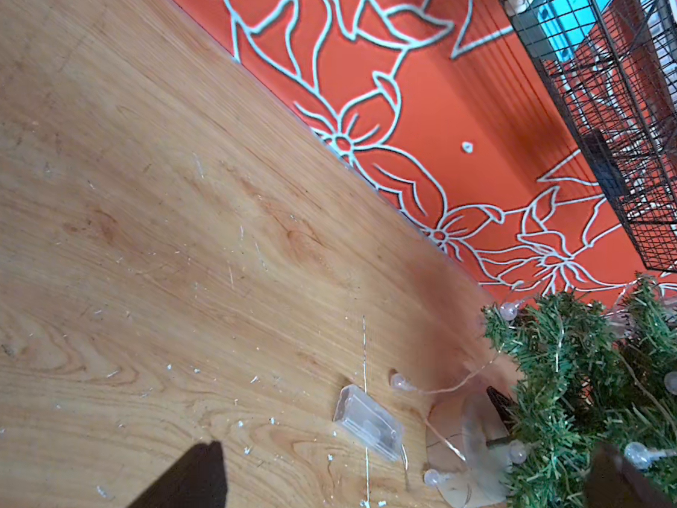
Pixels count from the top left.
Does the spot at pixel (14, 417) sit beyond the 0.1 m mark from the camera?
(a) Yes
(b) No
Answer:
a
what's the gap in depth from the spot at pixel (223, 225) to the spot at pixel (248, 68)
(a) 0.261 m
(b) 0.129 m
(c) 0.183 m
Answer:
b
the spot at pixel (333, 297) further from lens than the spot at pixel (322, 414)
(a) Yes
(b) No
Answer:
a
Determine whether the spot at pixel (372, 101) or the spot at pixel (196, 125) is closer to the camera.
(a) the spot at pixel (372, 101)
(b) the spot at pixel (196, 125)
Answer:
b
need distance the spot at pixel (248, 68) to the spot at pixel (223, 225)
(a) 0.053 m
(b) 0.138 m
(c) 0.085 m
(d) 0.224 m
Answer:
d
